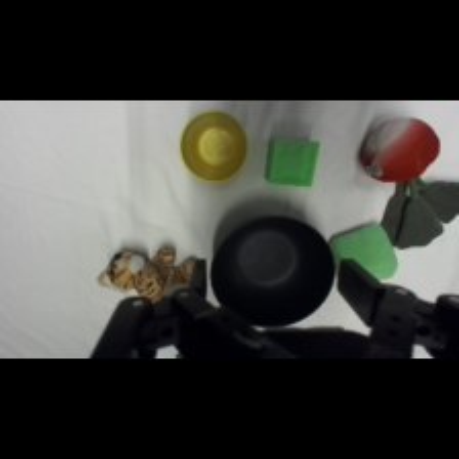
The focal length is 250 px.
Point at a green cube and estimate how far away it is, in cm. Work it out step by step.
Location: (291, 160)
Opposite edges: (289, 185), (294, 140)
Size in pixels = sqrt((294 - 289)**2 + (185 - 140)**2) = 45 px
True size ~ 5.5 cm
Depth = focal length * true size / size in pixels = 250 * 5.5 / 45 = 30.6 cm
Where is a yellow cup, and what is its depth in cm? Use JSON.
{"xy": [214, 146], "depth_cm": 35.7}
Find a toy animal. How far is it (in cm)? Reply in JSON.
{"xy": [146, 273], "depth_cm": 37.8}
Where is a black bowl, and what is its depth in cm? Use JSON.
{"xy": [273, 269], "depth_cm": 41.4}
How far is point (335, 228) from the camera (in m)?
0.394
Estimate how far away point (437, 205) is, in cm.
36.0
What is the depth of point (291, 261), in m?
0.408
